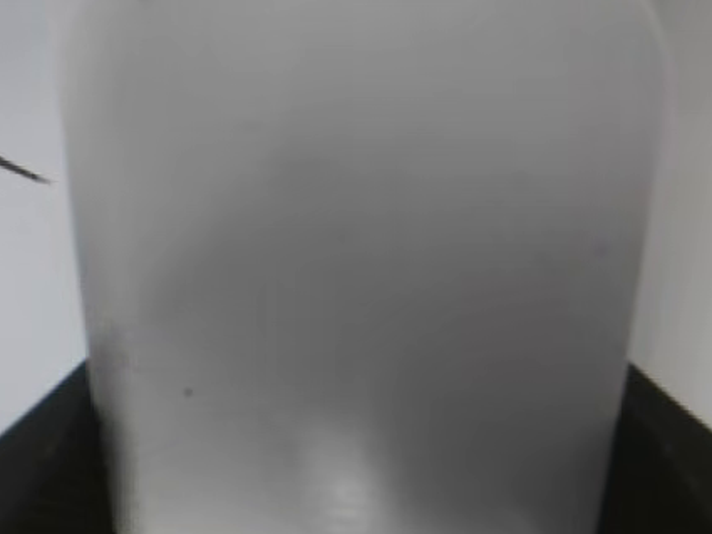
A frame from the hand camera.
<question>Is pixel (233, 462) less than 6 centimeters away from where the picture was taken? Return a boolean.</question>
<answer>False</answer>
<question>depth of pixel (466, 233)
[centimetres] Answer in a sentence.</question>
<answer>From the lens, pixel (466, 233) is about 8.6 centimeters away.</answer>
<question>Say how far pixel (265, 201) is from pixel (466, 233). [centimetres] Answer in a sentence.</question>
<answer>As the crow flies, pixel (265, 201) to pixel (466, 233) is 2.1 centimeters.</answer>
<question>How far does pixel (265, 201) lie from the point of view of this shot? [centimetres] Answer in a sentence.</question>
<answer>The range from the camera to pixel (265, 201) is 8.4 centimeters.</answer>
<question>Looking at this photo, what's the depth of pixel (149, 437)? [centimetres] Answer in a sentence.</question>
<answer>Measured from the camera, pixel (149, 437) is 9.7 centimeters away.</answer>
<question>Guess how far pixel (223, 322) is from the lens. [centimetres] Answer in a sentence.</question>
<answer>Along the camera's viewing axis, pixel (223, 322) is 9.0 centimeters out.</answer>
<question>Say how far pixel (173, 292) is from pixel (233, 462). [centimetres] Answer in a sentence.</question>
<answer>The straight-line distance between pixel (173, 292) and pixel (233, 462) is 2.2 centimeters.</answer>
